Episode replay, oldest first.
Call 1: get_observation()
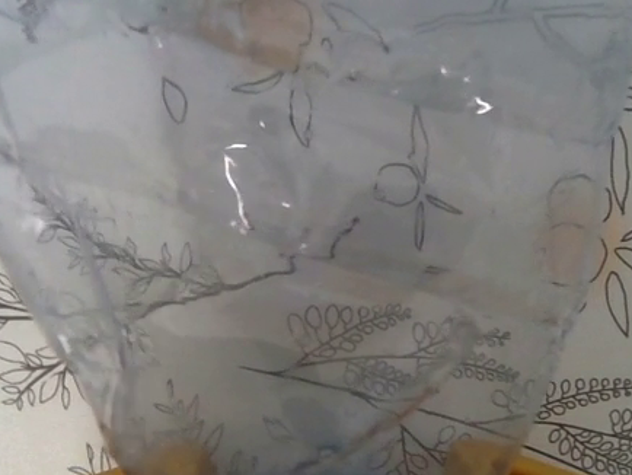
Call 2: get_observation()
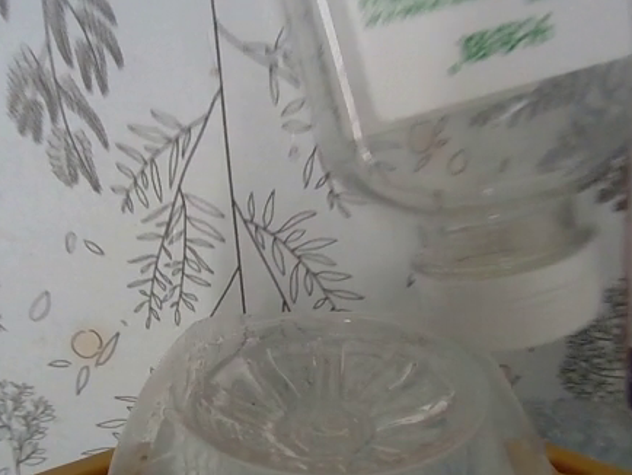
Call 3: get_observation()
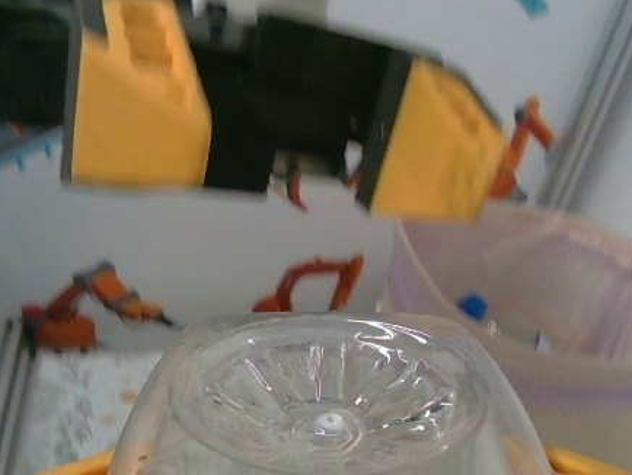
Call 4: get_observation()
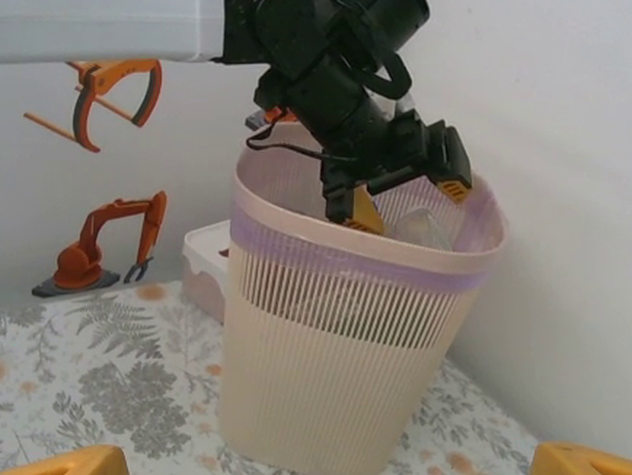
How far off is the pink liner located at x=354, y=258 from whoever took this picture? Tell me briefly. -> About 454 mm from the camera.
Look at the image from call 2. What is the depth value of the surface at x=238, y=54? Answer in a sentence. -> It's about 137 mm away.
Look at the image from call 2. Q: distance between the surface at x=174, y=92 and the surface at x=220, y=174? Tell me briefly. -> 22 mm or so.
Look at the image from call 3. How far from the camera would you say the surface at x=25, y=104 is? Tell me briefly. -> 266 mm or so.
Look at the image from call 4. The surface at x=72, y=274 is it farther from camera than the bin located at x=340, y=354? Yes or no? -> yes
